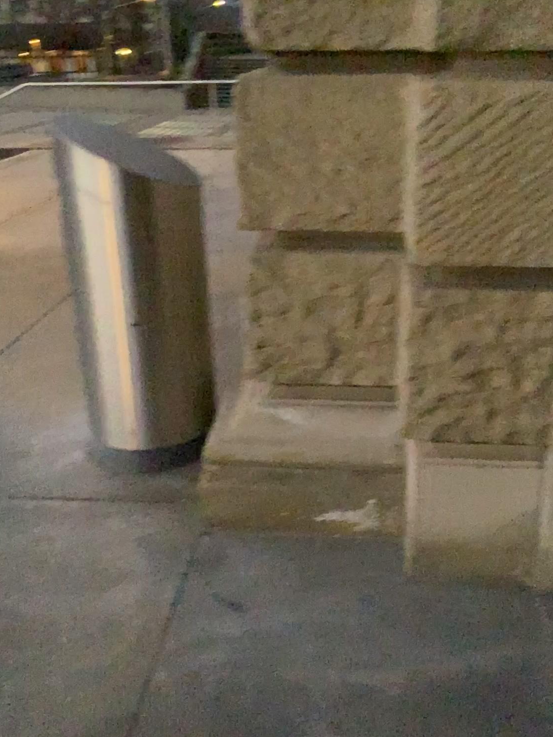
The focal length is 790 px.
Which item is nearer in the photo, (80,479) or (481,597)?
(481,597)

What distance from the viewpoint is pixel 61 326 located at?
453 cm

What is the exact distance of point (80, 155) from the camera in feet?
8.69

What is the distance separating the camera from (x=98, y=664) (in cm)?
212

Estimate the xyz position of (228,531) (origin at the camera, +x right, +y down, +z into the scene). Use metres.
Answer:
(-0.16, 0.53, 2.63)

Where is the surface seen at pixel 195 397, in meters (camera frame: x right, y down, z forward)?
(-0.31, 0.11, 3.04)

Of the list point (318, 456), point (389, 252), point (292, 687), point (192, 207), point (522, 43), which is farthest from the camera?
point (192, 207)

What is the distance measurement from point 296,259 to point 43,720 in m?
1.40

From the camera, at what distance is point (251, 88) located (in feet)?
7.49

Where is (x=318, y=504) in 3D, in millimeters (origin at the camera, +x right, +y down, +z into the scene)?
(137, 443, 2584)

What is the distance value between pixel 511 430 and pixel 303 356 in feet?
2.30

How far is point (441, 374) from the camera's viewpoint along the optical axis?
211cm

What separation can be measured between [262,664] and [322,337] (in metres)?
0.97

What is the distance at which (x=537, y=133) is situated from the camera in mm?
1835

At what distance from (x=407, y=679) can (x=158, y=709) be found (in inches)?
24.6

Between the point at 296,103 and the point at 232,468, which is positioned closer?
the point at 296,103

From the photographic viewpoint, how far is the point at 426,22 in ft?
5.92

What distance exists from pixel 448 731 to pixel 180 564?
37.8 inches

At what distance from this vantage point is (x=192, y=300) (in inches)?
113

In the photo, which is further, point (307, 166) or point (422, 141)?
point (307, 166)

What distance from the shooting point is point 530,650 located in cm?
211

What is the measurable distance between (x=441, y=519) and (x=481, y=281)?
730 mm

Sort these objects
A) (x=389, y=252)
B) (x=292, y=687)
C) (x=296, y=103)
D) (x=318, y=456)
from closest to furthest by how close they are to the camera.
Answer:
(x=292, y=687) < (x=296, y=103) < (x=389, y=252) < (x=318, y=456)
